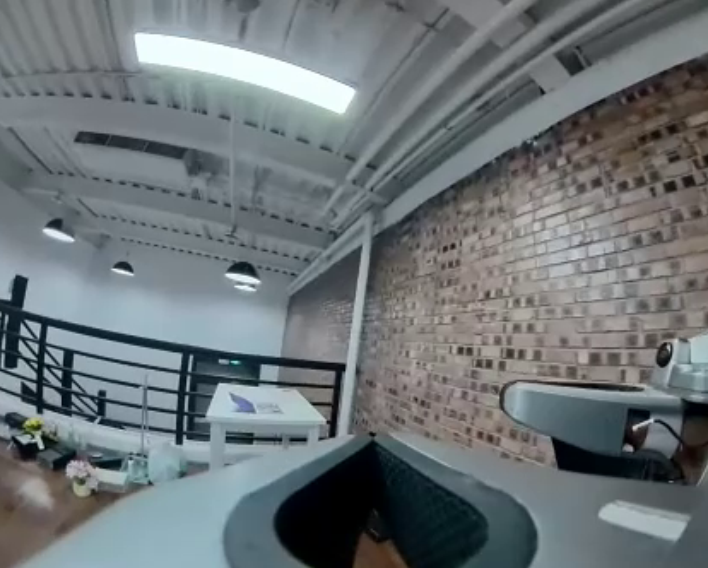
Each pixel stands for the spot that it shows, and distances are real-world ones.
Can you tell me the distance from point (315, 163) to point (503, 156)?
169.1cm

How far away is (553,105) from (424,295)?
143.8cm

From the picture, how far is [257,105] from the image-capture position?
1995 millimetres

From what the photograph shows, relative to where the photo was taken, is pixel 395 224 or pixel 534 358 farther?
pixel 395 224

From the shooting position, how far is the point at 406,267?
6.944 feet

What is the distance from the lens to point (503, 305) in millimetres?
1179

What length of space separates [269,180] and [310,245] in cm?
145.7

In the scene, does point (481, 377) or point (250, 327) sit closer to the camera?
point (481, 377)

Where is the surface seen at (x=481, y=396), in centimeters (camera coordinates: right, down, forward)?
(65.1, 56.8, 115.6)

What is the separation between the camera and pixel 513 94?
143.9 cm

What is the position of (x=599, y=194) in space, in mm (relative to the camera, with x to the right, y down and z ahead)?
(1022, -410, 814)

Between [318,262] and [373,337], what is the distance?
8.035 ft

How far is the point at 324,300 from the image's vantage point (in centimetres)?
420.7

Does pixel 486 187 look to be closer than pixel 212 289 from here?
Yes

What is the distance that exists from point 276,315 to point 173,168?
5019 mm

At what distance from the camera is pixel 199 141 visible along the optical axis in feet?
6.576

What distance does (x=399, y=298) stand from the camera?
2.117m

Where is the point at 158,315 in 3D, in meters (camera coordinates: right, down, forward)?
(-4.913, 0.693, 5.669)

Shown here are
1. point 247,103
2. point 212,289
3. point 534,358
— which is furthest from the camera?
point 212,289

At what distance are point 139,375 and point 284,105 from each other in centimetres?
668.9

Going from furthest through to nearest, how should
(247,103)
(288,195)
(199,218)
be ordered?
(199,218) → (288,195) → (247,103)

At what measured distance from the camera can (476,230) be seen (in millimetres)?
1475

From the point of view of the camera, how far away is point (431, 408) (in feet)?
4.794
